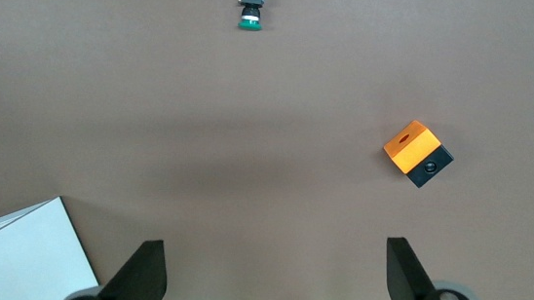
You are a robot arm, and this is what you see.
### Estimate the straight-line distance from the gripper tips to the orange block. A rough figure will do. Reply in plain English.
The orange block is 45 cm away.

